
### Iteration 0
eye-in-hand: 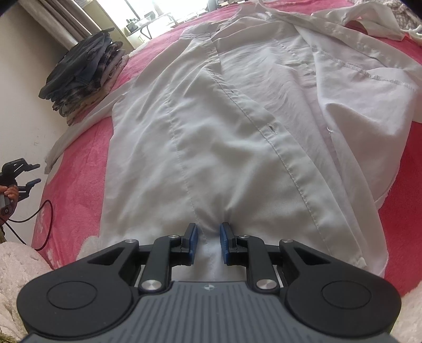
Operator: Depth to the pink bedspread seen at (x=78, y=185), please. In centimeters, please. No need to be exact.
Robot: 29 centimetres

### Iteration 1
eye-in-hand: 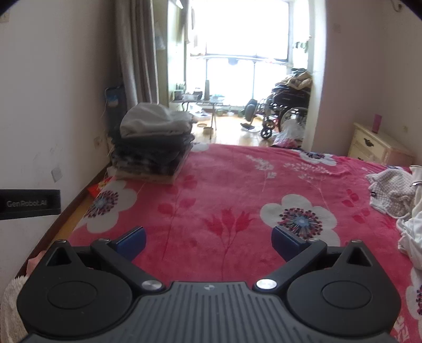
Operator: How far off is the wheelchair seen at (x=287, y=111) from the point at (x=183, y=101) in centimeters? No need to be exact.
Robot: 113 centimetres
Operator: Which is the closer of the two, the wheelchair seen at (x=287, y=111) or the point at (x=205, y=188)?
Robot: The point at (x=205, y=188)
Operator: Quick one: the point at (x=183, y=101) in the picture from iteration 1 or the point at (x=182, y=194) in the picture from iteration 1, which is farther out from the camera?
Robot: The point at (x=183, y=101) in the picture from iteration 1
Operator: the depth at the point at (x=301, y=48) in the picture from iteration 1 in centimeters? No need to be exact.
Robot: 214 centimetres
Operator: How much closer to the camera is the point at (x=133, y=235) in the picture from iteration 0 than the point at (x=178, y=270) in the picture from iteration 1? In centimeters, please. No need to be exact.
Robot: 18 centimetres
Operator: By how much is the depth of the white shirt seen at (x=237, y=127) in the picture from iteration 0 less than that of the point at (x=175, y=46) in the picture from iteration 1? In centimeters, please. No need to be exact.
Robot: 161 centimetres
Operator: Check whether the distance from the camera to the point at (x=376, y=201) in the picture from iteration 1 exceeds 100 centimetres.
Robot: No
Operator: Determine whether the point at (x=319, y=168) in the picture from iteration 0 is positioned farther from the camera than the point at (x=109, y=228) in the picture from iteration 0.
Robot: No
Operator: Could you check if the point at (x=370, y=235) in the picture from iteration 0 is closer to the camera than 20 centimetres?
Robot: Yes
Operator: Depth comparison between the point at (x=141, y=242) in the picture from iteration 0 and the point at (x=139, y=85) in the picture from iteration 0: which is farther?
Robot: The point at (x=139, y=85) in the picture from iteration 0
